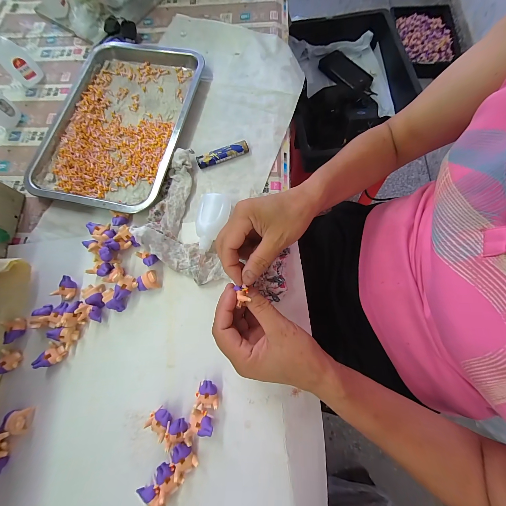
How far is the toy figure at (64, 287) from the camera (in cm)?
30.0
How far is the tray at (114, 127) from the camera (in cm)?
37.2
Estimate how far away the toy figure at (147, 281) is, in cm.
30.0
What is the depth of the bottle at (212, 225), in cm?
31.1
